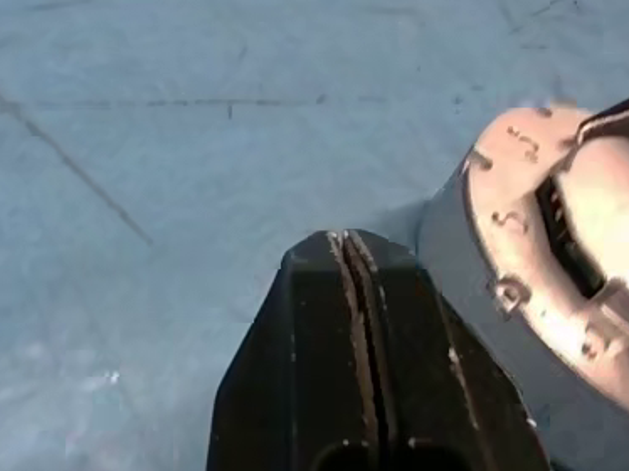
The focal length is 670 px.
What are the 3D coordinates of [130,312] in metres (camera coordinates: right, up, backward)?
(-0.039, -0.016, -0.141)

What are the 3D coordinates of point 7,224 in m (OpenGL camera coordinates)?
(-0.067, 0.002, -0.142)

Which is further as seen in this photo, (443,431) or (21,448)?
(21,448)

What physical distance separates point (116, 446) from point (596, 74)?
250mm

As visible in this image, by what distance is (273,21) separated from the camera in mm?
225

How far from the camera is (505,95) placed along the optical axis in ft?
0.81

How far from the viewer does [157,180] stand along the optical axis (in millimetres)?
165

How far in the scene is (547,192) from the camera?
0.506 feet

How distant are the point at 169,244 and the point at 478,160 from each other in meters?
0.08

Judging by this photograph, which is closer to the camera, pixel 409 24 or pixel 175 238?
pixel 175 238

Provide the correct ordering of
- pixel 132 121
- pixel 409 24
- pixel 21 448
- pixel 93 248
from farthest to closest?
1. pixel 409 24
2. pixel 132 121
3. pixel 93 248
4. pixel 21 448

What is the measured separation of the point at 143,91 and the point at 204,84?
1.9 cm

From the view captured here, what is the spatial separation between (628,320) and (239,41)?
139mm

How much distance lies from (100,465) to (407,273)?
0.238 ft

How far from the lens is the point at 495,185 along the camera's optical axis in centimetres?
15.7

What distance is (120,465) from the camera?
122 millimetres

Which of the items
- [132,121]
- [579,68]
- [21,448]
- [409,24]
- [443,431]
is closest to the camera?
[443,431]

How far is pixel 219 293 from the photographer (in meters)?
0.15

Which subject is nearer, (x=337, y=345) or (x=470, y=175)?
(x=337, y=345)

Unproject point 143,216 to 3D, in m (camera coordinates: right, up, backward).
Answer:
(-0.041, 0.005, -0.157)

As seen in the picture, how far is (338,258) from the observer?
0.09 metres

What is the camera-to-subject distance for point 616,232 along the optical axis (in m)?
0.15

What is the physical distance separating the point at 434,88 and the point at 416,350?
0.583 feet
